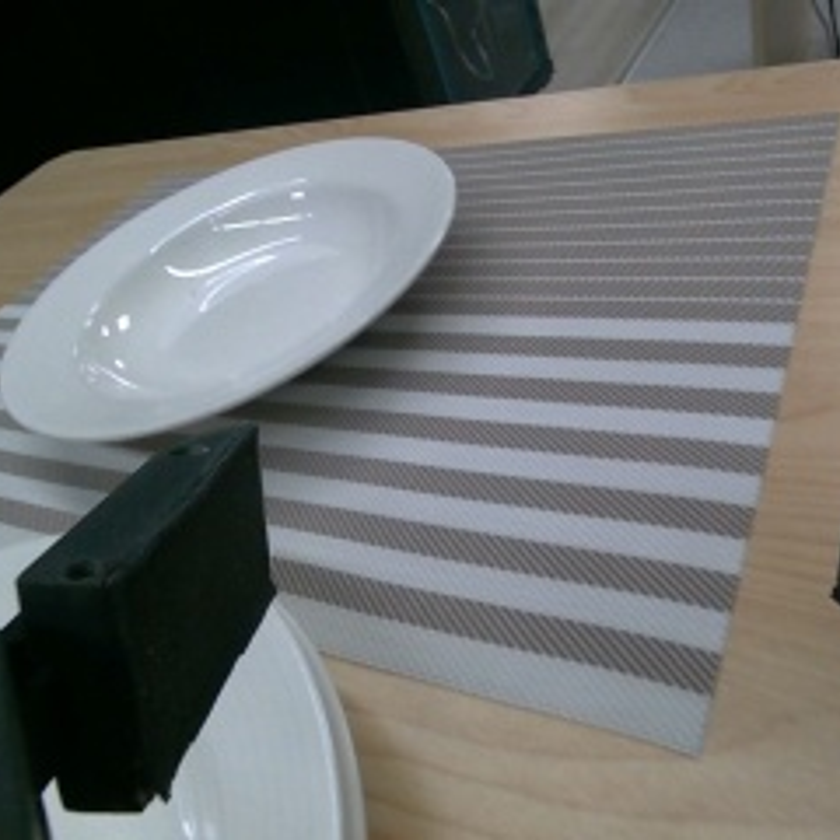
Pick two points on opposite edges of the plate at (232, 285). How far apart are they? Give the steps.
True size ≈ 20.5 cm
Edges: (3, 401), (454, 176)
Size in the image = √((454 − 3)² + (401 − 176)²) = 504 px
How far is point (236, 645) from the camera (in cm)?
8.7
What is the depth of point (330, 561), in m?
0.24
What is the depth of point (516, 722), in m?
0.19
